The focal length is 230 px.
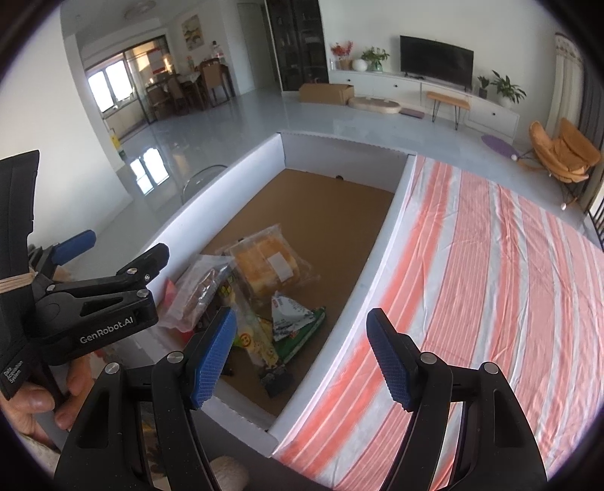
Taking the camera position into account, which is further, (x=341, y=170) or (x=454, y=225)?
(x=341, y=170)

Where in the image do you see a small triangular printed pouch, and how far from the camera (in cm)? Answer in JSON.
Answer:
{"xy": [290, 311], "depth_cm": 26.8}

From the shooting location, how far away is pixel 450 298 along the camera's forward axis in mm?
285

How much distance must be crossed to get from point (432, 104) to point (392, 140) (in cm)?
100.5

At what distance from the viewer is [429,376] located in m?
0.06

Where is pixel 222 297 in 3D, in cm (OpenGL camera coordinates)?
(-10.7, -6.6, -31.1)

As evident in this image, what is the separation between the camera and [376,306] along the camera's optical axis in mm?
301

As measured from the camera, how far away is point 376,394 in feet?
0.74

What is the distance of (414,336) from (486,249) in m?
0.23

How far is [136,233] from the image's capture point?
1.48 meters

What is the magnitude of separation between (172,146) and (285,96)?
70.74 inches

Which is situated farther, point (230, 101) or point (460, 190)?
point (230, 101)

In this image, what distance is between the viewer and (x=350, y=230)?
390 millimetres

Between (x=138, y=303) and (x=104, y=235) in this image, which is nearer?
(x=138, y=303)

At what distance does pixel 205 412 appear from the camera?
150 millimetres

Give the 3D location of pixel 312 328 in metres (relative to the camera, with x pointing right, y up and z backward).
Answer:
(0.017, -0.094, -0.270)

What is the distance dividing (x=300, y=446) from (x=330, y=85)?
9.847ft

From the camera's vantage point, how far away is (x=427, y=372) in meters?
0.07
